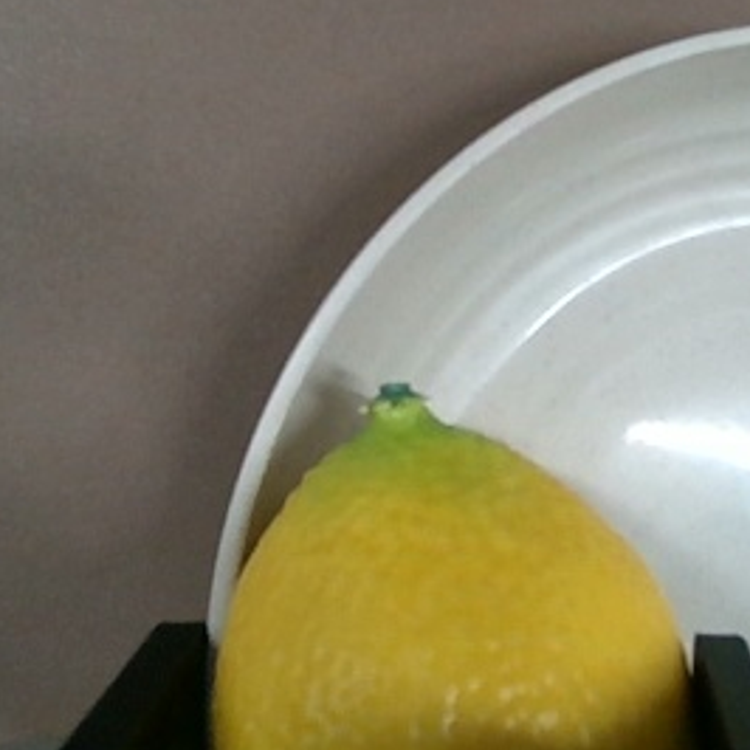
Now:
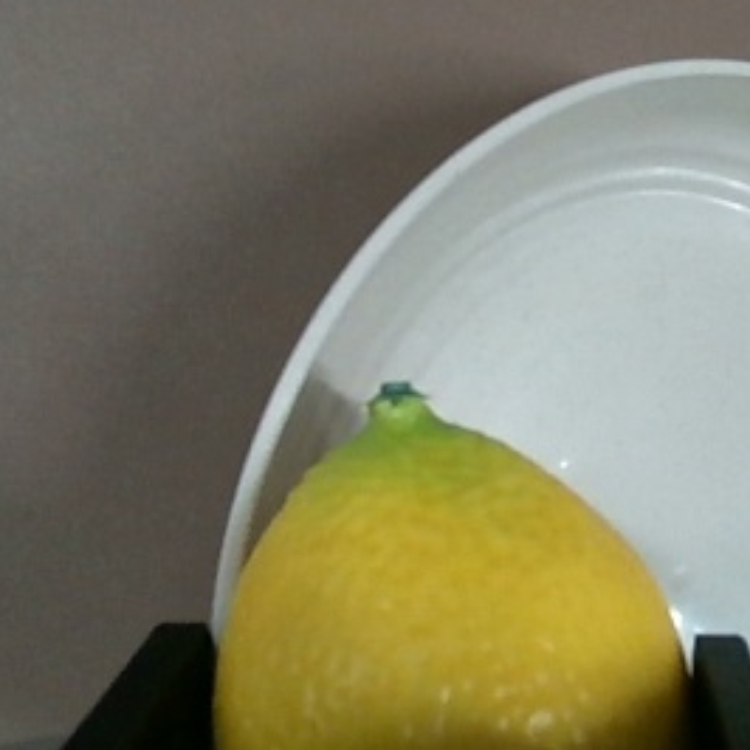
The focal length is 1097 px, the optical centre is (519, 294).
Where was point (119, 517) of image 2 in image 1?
[125, 300]
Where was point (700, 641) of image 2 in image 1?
on the gripper
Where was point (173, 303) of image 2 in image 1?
[181, 28]
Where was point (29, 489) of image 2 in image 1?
[10, 264]
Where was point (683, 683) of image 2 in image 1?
on the gripper
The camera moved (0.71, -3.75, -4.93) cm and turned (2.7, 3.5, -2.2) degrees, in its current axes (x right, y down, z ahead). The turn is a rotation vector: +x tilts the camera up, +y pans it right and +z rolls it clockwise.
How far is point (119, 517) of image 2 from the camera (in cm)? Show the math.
Match in image 1: (125, 300)
Lens distortion: small
Corrected for the turn = (125, 300) rotated by (-2.7, -3.5, 2.2) degrees = (46, 336)
Parallax in y = 336 − 517 = -181 px
Pixels from centre = 336 − 294 = 42 px
Depth = (focal length × move down − pixels from centre × move ahead) / parallax = (1097 × (-3.75) − 42 × (-4.93)) / (-181) = (-4113.75 − (-207.06)) / (-181) = -3906.69 / (-181) = 21.6 cm
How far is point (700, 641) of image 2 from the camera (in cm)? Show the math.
Match in image 1: it moves with the camera, so can't triangulate
Depth by eye ≈ 15.2 cm
